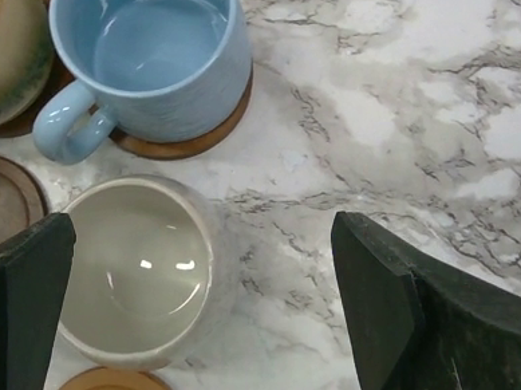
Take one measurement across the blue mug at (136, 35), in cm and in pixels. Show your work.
Physical size ≈ 8.9 cm
Edges: (58, 52), (242, 14)
Size in the image = √((242 − 58)² + (52 − 14)²) = 188 px
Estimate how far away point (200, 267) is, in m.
0.313
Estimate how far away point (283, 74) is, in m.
0.344
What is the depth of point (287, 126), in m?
0.336
